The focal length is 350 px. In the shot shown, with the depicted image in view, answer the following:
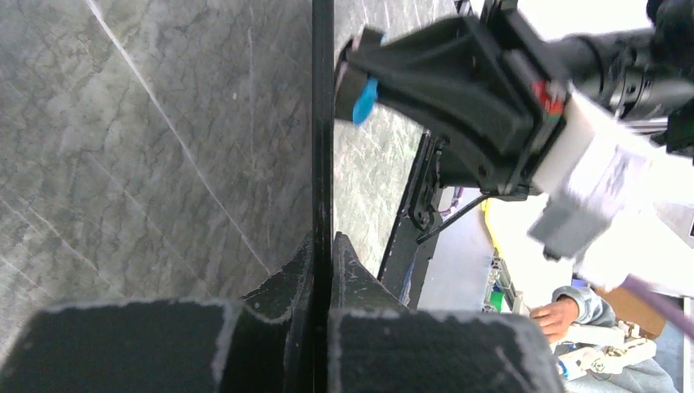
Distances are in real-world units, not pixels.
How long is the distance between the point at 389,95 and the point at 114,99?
0.154 meters

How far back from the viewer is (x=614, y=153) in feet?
0.474

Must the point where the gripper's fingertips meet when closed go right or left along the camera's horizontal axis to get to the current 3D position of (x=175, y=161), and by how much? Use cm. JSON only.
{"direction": "left", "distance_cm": 9.2}

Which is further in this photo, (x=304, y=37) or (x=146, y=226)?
(x=304, y=37)

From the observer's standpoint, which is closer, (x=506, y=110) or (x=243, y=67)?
(x=506, y=110)

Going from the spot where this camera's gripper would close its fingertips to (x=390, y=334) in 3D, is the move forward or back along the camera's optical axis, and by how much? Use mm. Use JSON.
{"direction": "back", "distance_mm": 117}

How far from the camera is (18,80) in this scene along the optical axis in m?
0.145

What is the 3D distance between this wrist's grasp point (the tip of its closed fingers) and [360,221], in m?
0.217

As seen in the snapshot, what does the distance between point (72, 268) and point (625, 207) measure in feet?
0.798

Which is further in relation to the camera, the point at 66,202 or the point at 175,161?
the point at 175,161

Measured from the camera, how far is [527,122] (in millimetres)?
170

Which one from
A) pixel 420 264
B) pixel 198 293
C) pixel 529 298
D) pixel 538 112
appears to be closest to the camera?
pixel 538 112

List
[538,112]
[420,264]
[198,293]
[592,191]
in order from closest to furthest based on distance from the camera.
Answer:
[592,191] < [538,112] < [198,293] < [420,264]

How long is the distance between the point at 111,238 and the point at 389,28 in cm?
33.4

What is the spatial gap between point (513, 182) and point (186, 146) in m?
0.191

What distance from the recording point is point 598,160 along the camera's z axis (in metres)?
0.145

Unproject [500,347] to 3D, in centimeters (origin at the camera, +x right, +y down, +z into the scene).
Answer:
(1.4, 1.3, 3.2)

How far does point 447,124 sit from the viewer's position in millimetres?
215

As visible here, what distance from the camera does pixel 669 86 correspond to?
0.639ft

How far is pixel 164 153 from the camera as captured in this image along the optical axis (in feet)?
0.642

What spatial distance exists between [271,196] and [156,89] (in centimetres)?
10.4

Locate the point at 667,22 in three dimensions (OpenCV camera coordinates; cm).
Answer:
(16.4, -9.0, 17.9)

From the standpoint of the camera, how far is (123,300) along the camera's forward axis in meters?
0.184

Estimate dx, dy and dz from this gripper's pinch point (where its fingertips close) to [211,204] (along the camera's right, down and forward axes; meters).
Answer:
(-0.079, -0.014, 0.073)

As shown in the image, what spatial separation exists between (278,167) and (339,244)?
158 millimetres

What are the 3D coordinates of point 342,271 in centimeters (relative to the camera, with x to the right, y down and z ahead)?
(-0.1, 2.0, 9.8)

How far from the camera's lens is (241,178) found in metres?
0.240
